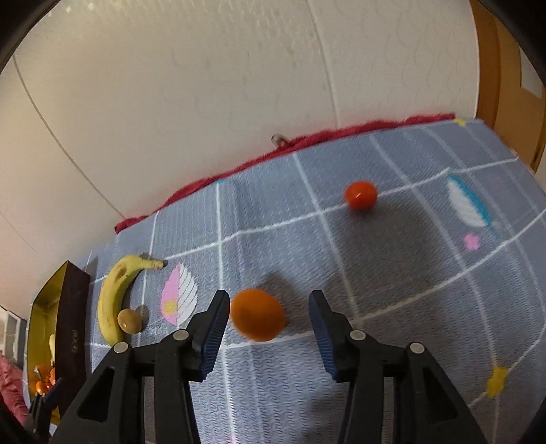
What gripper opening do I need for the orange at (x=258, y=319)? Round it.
I'd say 0.04 meters.
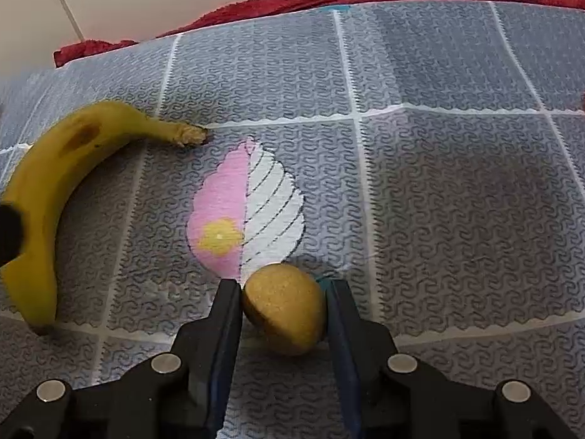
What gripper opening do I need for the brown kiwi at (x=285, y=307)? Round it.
I'd say 0.02 meters.
